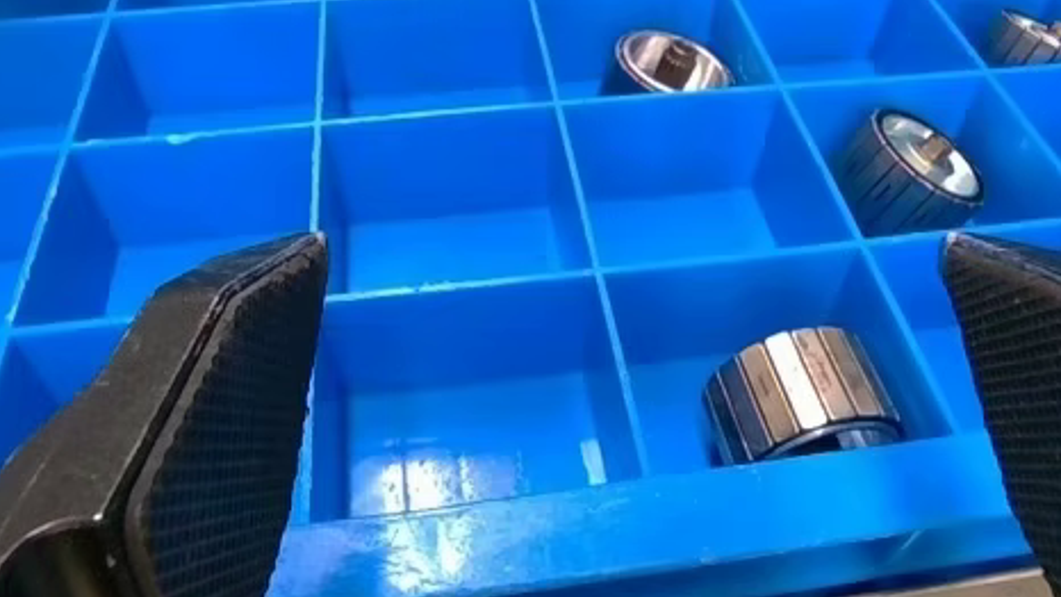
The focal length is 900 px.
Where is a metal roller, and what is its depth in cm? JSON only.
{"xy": [802, 393], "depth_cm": 16.1}
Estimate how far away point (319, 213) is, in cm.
19.3
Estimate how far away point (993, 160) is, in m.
0.217
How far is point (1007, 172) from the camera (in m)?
0.213
